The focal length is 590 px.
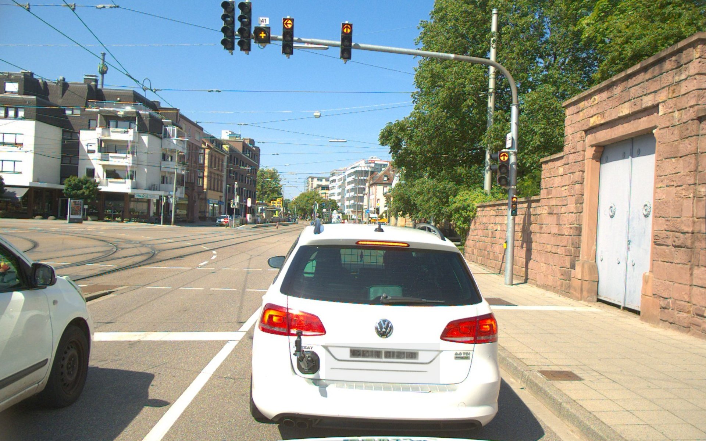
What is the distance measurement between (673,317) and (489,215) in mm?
11218

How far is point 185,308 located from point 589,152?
808 centimetres

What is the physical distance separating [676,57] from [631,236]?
3.08 meters

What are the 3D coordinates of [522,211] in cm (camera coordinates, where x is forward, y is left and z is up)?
(1603, -441, 14)

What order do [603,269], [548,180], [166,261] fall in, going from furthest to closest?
[166,261] > [548,180] > [603,269]

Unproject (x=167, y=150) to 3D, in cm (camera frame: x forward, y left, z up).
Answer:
(7753, 2497, 821)

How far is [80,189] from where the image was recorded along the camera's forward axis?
64334mm

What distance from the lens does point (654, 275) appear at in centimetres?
895

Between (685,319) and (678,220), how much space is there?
132cm

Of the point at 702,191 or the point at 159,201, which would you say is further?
the point at 159,201

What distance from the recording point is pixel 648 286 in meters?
9.10

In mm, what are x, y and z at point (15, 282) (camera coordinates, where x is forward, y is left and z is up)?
(4044, 2339, -427)

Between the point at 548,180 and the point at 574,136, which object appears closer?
the point at 574,136

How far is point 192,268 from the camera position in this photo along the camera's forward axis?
16.7 metres

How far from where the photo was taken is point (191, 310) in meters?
9.32

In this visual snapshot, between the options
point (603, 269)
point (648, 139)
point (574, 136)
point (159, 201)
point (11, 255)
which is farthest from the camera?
point (159, 201)

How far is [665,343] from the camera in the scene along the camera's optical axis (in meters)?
7.22

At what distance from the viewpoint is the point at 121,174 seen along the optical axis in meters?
74.8

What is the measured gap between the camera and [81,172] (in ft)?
229

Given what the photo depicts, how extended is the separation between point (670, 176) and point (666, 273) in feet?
4.38

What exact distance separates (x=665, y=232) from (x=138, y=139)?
68738mm

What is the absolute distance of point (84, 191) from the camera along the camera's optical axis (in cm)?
6409

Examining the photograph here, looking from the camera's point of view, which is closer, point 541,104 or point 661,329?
point 661,329
